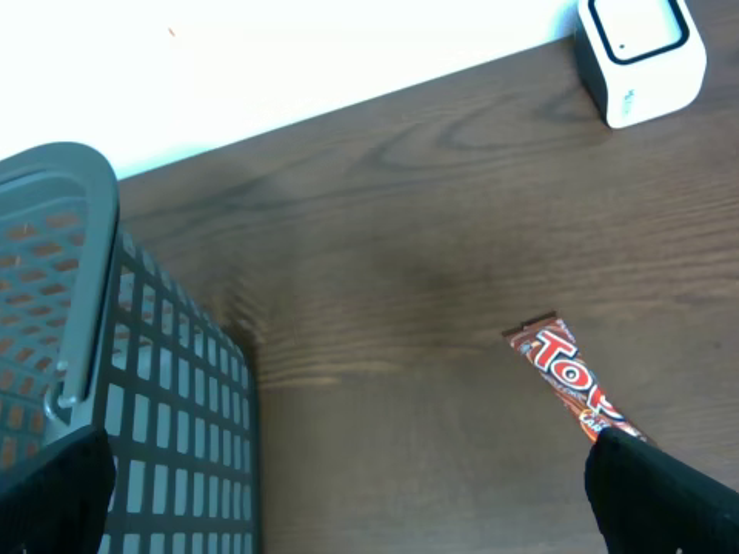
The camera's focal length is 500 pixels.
<question>Depth to pixel (359,410), please. Give it in cm. Number only.</question>
<answer>47.2</answer>
<question>Next, the distance between pixel (530,154) and pixel (56,71). Give it in cm. Number only.</question>
<answer>54.7</answer>
<question>Measure how much further back pixel (284,442) is relative to pixel (470,523). Give it in cm. Number only.</question>
<answer>6.8</answer>
<question>Is pixel (174,190) nearer to the camera than pixel (56,71), or the other way round?</question>
<answer>pixel (56,71)</answer>
<question>At what distance from the camera does pixel (530,154) appear? Give it in cm. Number only.</question>
<answer>54.7</answer>
<question>How far back from the lens is pixel (34,96)? Give it in cm. Number only.</question>
<answer>58.4</answer>
